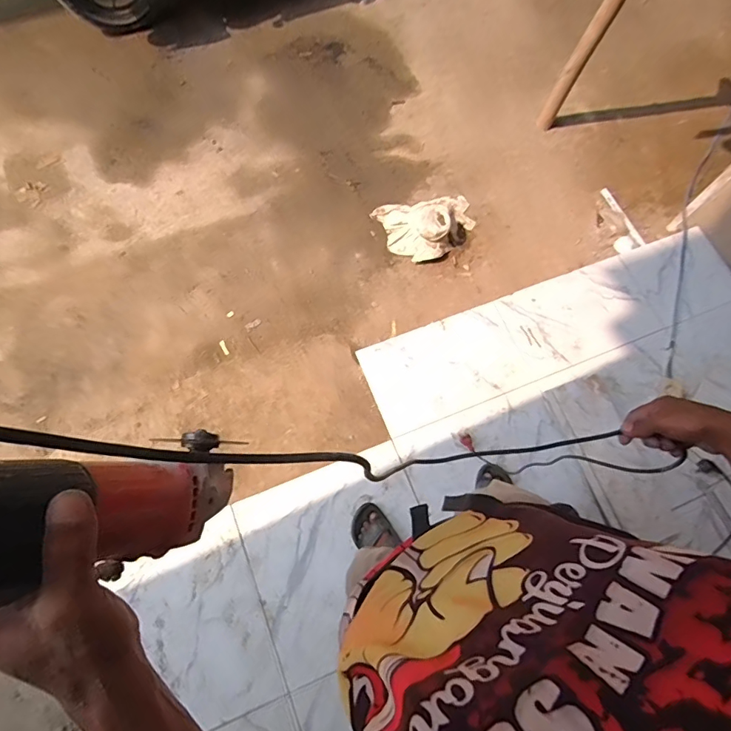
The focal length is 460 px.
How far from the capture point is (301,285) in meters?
1.838

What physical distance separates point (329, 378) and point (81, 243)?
119.0 cm

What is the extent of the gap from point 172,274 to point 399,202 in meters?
1.000

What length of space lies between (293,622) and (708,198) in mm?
2030

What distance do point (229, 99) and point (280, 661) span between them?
2254mm

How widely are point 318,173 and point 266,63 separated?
2.216ft

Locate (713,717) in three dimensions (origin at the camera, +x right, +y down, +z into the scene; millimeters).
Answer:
(131, 132, 173)

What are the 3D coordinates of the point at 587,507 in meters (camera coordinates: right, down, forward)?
(0.663, 0.423, 1.370)

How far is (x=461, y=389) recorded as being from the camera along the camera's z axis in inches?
58.14

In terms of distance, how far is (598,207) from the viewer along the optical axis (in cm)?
202.2

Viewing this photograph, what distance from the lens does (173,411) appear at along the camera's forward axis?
5.220 ft

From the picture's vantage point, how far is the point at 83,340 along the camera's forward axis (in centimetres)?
172.8

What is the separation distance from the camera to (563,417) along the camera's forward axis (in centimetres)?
142.2

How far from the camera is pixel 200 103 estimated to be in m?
2.131

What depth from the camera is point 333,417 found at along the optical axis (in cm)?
147.5

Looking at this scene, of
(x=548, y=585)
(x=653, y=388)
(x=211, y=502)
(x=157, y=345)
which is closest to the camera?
(x=548, y=585)

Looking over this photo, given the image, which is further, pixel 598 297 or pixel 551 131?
pixel 551 131

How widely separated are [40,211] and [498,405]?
198.7cm

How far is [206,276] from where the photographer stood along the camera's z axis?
1.830 metres

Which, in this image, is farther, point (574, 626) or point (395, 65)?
point (395, 65)

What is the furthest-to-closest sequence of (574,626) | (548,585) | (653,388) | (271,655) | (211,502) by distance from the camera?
1. (653,388)
2. (271,655)
3. (211,502)
4. (548,585)
5. (574,626)

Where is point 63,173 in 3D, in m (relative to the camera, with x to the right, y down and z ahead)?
(-1.295, -0.825, 1.974)

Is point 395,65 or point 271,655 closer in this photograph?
point 271,655
